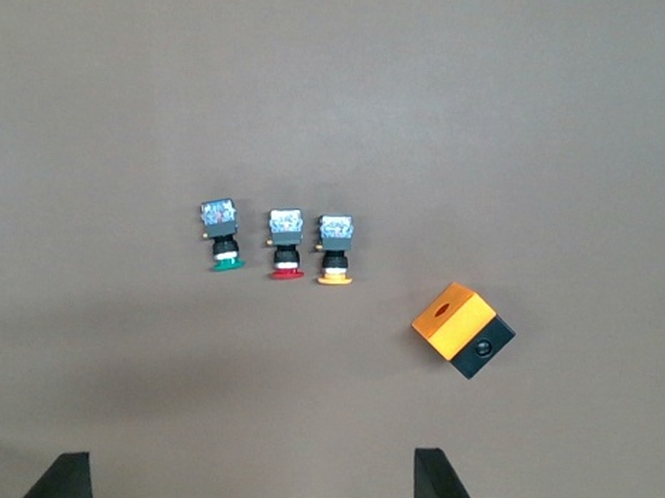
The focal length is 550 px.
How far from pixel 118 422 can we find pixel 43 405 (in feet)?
0.30

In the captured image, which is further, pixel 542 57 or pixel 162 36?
pixel 542 57

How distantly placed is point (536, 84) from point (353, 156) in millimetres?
224

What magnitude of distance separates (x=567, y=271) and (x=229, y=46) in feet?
1.54

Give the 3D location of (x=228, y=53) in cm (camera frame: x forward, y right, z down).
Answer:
(60.4, -11.6, -21.7)

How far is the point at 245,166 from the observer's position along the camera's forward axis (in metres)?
0.62

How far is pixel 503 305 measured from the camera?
66.9 cm

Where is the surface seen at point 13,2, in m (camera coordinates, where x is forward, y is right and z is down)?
(0.574, -0.347, -0.270)

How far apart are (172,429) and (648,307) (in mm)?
591

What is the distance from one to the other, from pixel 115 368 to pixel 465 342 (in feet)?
1.31

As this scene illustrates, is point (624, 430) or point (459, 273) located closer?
point (459, 273)

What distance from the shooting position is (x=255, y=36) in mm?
606

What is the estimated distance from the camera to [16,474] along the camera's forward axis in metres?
0.63

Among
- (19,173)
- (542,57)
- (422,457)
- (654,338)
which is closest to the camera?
(422,457)

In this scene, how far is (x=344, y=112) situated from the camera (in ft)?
2.05

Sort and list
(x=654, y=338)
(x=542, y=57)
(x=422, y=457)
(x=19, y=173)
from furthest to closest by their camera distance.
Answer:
(x=654, y=338)
(x=542, y=57)
(x=19, y=173)
(x=422, y=457)

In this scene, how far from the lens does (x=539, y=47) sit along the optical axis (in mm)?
640

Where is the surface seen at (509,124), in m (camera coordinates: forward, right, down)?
(0.646, 0.200, -0.142)

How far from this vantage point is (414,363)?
66.6 cm

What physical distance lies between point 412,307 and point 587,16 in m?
0.38

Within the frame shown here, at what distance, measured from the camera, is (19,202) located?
1.955 feet

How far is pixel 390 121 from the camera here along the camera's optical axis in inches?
24.87
